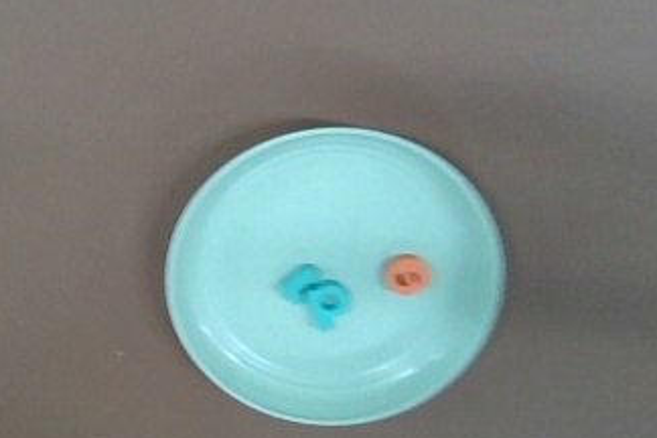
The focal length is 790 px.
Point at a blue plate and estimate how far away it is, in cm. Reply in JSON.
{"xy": [339, 201], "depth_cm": 47.0}
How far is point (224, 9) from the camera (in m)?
0.438
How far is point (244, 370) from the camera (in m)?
0.506
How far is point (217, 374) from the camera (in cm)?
49.8
